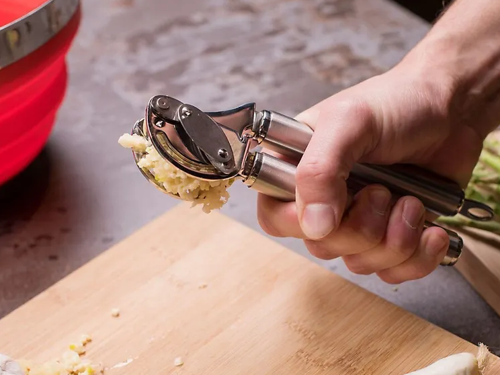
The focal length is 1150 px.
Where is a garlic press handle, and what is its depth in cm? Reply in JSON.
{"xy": [371, 174], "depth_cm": 58.9}
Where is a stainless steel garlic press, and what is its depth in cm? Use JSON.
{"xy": [274, 173], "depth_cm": 56.9}
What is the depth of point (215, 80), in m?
0.791
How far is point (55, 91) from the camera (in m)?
0.663
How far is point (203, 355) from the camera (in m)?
0.574
